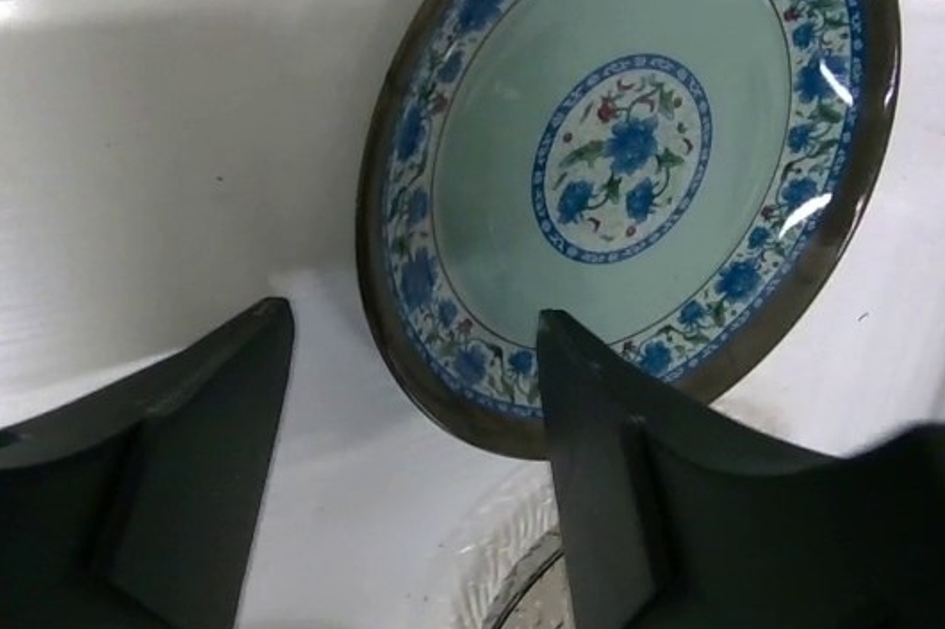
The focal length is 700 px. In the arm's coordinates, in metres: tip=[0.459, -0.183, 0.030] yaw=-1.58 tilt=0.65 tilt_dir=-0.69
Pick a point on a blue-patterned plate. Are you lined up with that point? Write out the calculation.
Blue-patterned plate: pixel (630, 127)
Going straight down, the gripper lands at: (408, 316)
Offset right in the picture ~ 0.062 m
Offset up in the picture ~ 0.033 m
Picture right, in the arm's axes = (cos(yaw), sin(yaw)) = (cos(-1.58), sin(-1.58)) = (-0.009, -1.000)
Picture up, in the arm's axes = (-sin(yaw), cos(yaw)) = (1.000, -0.009)
Move = offset right * picture right + offset up * picture up = 0.062 * (-0.009, -1.000) + 0.033 * (1.000, -0.009) = (0.032, -0.062) m
Goal = tip + move = (0.459, -0.183) + (0.032, -0.062) = (0.491, -0.245) m
Distance to move = sqrt(0.032**2 + (-0.062)**2) = 0.070 m
Lined up (within 0.02 m)? 0.070 >= 0.02, so no
